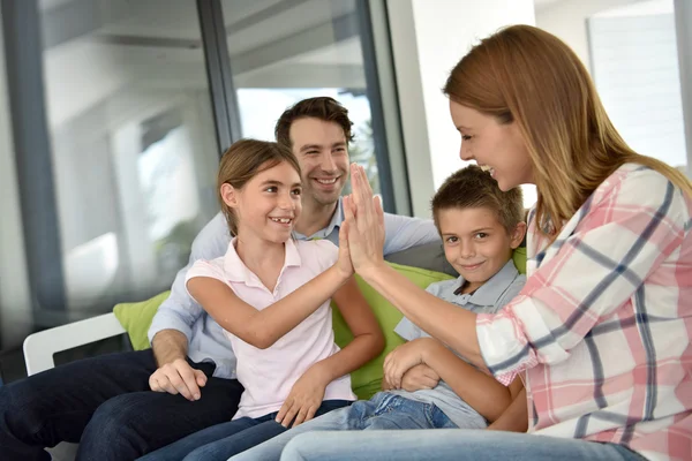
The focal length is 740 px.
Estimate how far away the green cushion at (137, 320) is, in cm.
232.4
